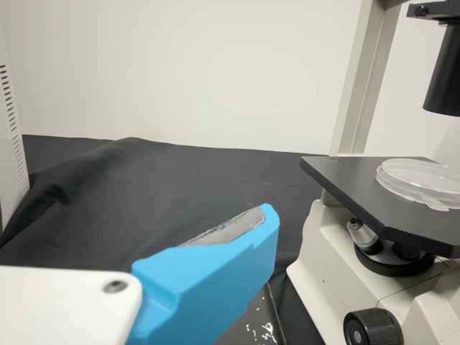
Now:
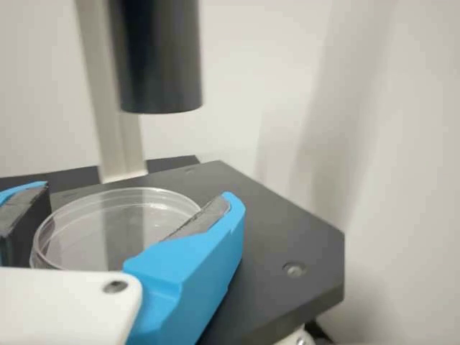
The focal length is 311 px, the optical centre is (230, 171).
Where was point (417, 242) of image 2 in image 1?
out of view
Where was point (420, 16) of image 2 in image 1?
out of view
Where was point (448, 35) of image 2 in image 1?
out of view
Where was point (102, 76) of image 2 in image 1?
[355, 116]
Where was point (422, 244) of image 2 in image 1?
out of view
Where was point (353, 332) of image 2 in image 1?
out of view
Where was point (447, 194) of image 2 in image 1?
out of view
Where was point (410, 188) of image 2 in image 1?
out of view
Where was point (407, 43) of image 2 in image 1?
out of view
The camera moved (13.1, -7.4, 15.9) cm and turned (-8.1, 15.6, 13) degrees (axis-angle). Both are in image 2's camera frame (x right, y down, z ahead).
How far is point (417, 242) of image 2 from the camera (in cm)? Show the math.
In image 1: out of view, so can't triangulate
Estimated depth ≈ 30.8 cm
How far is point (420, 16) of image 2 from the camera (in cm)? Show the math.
In image 1: out of view, so can't triangulate
Estimated depth ≈ 25.7 cm
